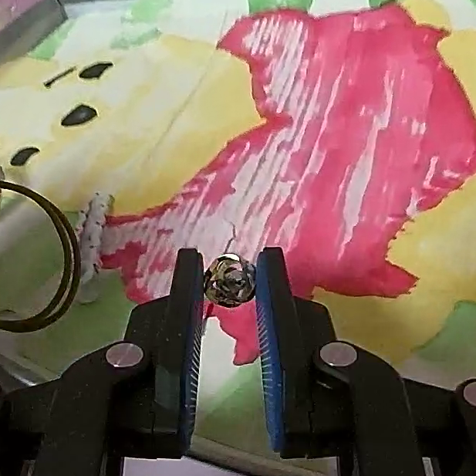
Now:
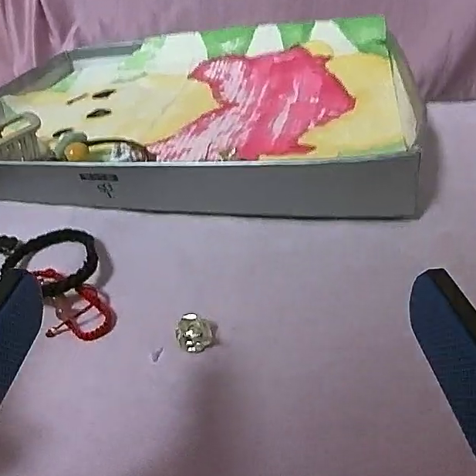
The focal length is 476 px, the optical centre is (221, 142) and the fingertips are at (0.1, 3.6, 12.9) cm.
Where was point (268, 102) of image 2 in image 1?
[341, 122]
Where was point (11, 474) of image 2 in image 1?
out of view
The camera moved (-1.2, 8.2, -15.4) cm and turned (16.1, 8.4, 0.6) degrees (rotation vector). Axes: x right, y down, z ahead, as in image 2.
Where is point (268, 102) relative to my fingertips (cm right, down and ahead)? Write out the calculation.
Match in image 1: (341, 122)
Lens distortion: small
With the camera's turn undone = (341, 122) rotated by (-16.1, -8.4, -0.6) degrees = (271, 256)
Parallax in y = 256 − 102 = 154 px
Pixels from centre = 256 − 142 = 114 px
Depth = (focal length × move down − pixels from centre × move ahead) ÷ parallax = (476 × 8.2 − 114 × (-15.4)) ÷ 154 = (3903.2 − (-1755.6)) ÷ 154 = 5658.8 ÷ 154 = 36.7 cm
Right of the camera = (x − centre x) × depth ÷ focal length = (268 − 221) × 36.7 ÷ 476 = 3.6 cm
Down from the camera = (y − centre y) × depth ÷ focal length = (102 − 142) × 36.7 ÷ 476 = -3.1 cm
From the fingertips = (right, down, depth) − fingertips = (3.6, -3.1, 36.7) − (0.1, 3.6, 12.9) = (3.5, -6.7, 23.8) cm
Would closing now pinch that exact spot? no
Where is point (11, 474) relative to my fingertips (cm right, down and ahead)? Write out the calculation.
Match in image 1: out of view, so can't triangulate
Estimated depth ≈ 12.1 cm
Right of the camera ≈ -7.1 cm
Down from the camera ≈ 11.3 cm
From the fingertips = (right, down, depth) − fingertips = (-7.1, 11.3, 12.1) − (0.1, 3.6, 12.9) = (-7.2, 7.7, -0.8) cm
Would closing now pinch that exact spot? no
